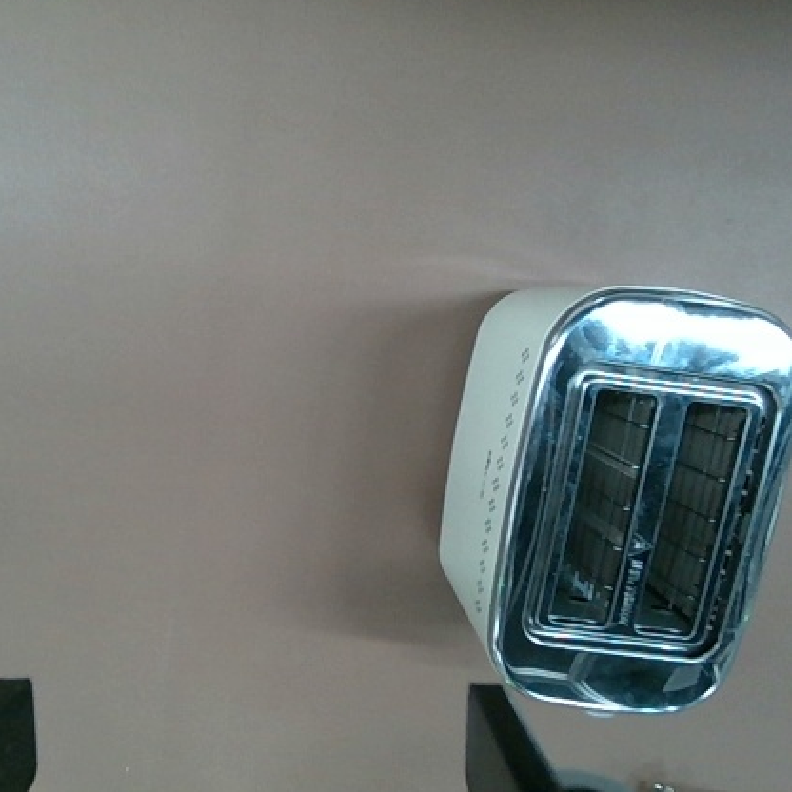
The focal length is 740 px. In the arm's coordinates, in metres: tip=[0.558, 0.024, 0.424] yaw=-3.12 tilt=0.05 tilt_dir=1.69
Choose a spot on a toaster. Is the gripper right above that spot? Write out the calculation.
Toaster: at (625, 436)
Going straight down, the gripper lands at: (284, 420)
Error right in the image ≈ 0.201 m
Error up in the image ≈ 0.011 m, ignoring height (the point only appears below the landing spot because of the viewpoint)
Image right, in the arm's axes = (cos(yaw), sin(yaw)) = (cos(-3.12), sin(-3.12)) = (-1.000, -0.022)
Image up, in the arm's axes = (-sin(yaw), cos(yaw)) = (0.022, -1.000)
Move = error right · image right + error up · image up = 0.201 · (-1.000, -0.022) + 0.011 · (0.022, -1.000) = (-0.201, -0.015) m
Target = tip + move = (0.558, 0.024) + (-0.201, -0.015) = (0.357, 0.009) m
Distance to move = √((-0.201)² + (-0.015)²) = 0.202 m
Lined up (within 0.02 m)? 0.202 ≥ 0.02, so no
